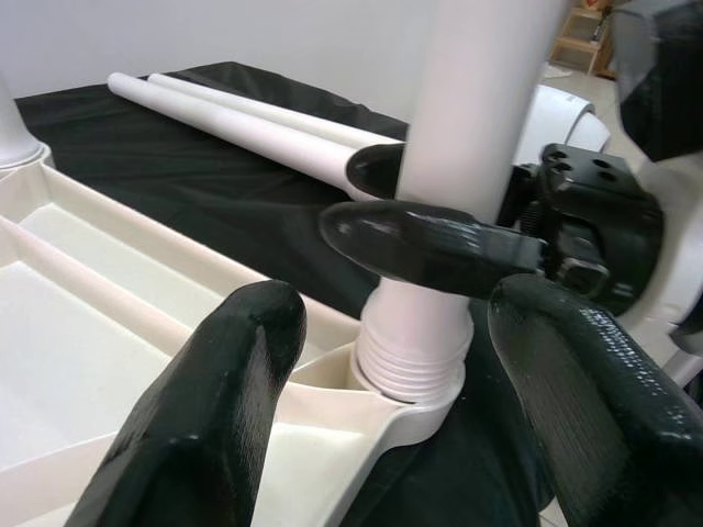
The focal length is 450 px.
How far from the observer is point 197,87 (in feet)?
1.845

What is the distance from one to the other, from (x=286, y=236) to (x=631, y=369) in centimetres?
32.6

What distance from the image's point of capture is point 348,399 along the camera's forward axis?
0.215m

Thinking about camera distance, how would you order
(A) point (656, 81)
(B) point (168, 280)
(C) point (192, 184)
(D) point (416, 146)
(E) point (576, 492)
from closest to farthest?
(E) point (576, 492)
(A) point (656, 81)
(D) point (416, 146)
(B) point (168, 280)
(C) point (192, 184)

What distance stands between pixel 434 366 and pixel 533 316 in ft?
0.450

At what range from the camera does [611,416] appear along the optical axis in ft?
0.197

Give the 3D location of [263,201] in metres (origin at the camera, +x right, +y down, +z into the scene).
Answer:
(-0.086, -0.056, 0.417)

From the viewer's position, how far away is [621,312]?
0.139 meters

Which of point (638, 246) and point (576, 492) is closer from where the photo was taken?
point (576, 492)

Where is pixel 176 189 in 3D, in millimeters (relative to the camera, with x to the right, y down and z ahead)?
(-167, -67, 418)

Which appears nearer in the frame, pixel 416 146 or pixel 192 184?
pixel 416 146

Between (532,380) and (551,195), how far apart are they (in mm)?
83

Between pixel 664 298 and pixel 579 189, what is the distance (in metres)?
0.041

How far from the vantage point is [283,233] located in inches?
14.78

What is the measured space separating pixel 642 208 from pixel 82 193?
0.336m

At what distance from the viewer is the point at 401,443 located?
0.226 m

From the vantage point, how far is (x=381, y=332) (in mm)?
208

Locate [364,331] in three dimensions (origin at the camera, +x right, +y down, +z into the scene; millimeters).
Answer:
(4, 34, 220)

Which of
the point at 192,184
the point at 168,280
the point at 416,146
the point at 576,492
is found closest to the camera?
the point at 576,492

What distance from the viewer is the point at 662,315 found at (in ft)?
0.446

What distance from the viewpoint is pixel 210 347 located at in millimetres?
68

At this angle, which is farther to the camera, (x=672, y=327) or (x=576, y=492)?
(x=672, y=327)

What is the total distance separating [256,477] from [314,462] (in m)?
0.139
